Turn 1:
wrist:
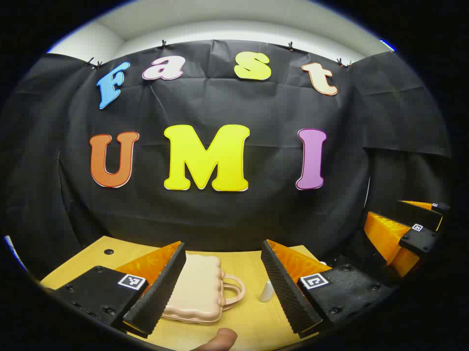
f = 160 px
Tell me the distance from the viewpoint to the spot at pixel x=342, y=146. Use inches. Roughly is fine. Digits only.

24

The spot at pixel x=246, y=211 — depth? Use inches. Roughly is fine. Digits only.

24

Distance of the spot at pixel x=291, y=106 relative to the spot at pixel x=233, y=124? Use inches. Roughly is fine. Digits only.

11

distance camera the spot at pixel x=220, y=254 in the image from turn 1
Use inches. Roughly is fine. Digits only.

24

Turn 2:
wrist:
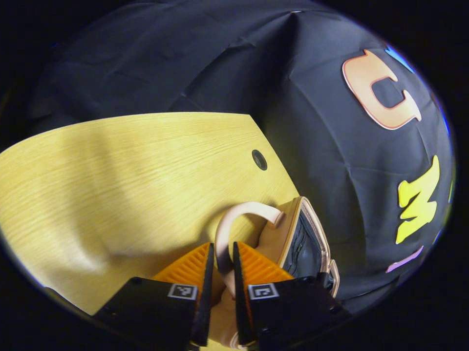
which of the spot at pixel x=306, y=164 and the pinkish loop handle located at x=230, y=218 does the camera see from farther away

spot at pixel x=306, y=164

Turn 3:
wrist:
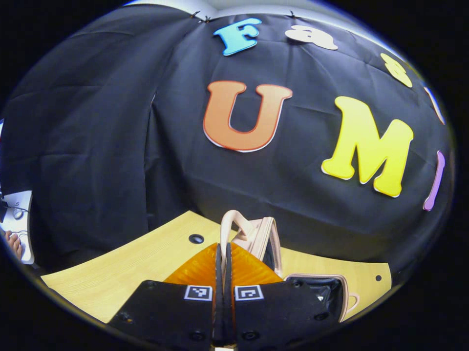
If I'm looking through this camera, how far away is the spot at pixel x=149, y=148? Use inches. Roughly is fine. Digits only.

22

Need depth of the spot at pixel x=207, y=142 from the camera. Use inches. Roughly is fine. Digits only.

21

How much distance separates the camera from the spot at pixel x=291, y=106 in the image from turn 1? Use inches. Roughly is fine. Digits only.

24

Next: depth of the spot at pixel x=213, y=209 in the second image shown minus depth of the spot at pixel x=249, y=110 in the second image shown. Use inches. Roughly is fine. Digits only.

-10

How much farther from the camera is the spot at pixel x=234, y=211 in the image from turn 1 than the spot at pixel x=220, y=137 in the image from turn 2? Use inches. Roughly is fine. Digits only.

14

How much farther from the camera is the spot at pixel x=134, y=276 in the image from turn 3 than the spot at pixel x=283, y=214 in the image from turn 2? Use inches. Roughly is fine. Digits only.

2

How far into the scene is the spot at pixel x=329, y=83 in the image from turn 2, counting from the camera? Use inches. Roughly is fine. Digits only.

11

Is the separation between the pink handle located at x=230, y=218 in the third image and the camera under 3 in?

no

